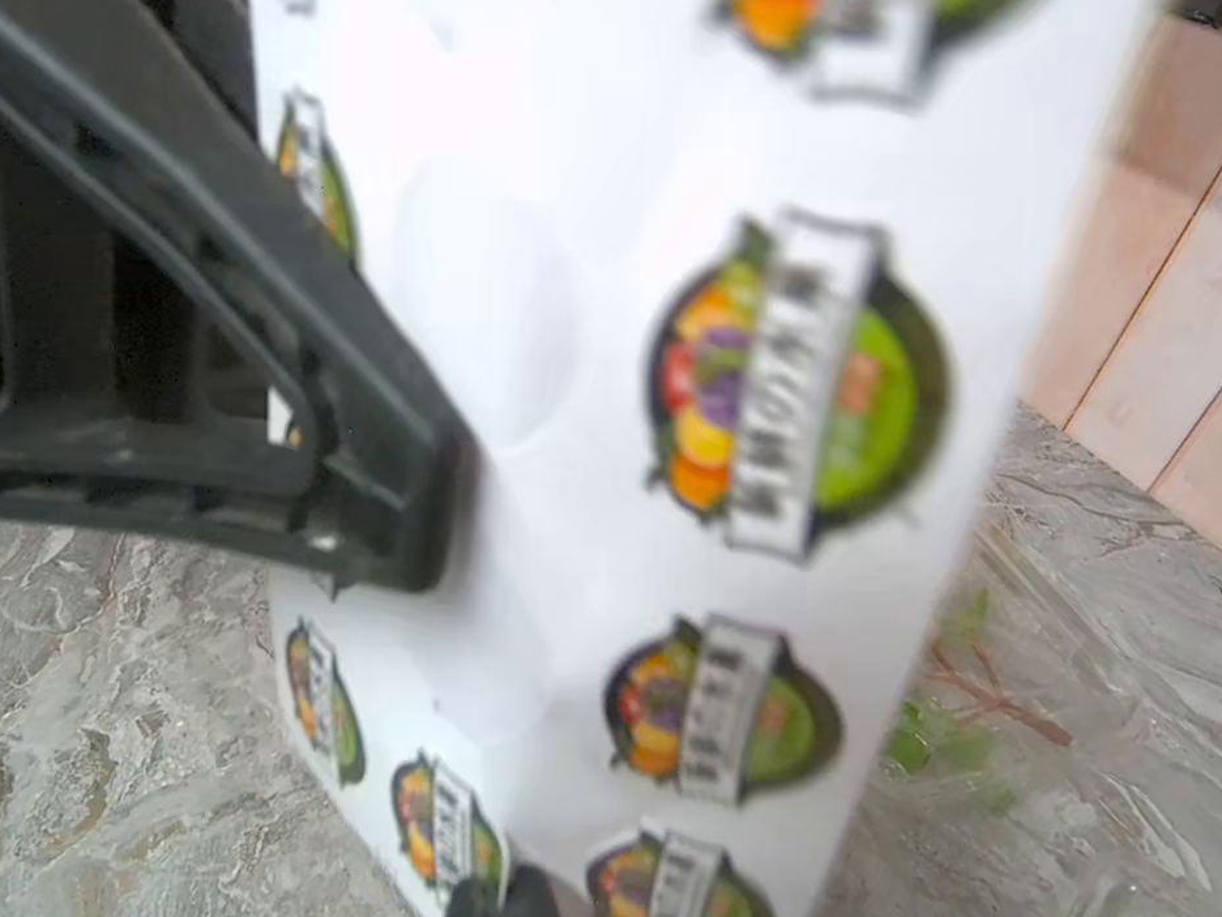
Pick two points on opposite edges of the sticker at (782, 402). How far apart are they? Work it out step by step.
Actual size ≈ 2.3 cm
Edge pixels: (690, 510), (890, 279)
Apparent size = √((890 - 690)² + (510 - 279)²) = 306 px
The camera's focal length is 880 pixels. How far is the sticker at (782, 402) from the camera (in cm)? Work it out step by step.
Distance = focal length × actual size / apparent size = 880 × 2.3 / 306 = 6.6 cm
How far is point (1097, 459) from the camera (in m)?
0.60
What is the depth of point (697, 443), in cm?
6.8
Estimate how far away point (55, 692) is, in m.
0.39
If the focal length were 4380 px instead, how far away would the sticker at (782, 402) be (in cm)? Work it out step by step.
Distance = focal length × actual size / apparent size = 4380 × 2.3 / 306 = 32.9 cm
